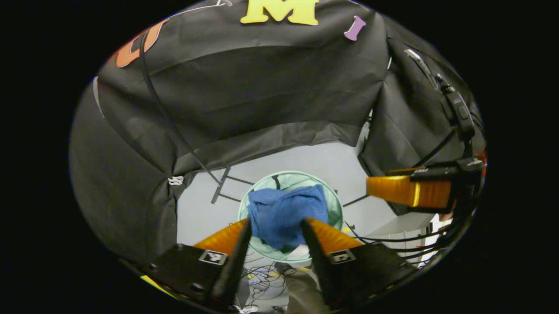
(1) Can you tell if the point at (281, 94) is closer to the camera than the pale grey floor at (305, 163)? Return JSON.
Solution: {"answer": true}
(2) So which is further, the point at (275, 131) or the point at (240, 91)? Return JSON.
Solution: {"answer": "point at (275, 131)"}
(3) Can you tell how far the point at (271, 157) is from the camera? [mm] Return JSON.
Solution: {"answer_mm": 1097}
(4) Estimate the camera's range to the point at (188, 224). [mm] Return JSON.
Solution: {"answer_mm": 781}
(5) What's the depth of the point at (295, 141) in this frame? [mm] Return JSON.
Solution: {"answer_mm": 1036}
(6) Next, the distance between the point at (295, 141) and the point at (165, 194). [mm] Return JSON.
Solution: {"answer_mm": 1155}
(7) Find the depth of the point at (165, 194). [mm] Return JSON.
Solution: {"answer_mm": 802}
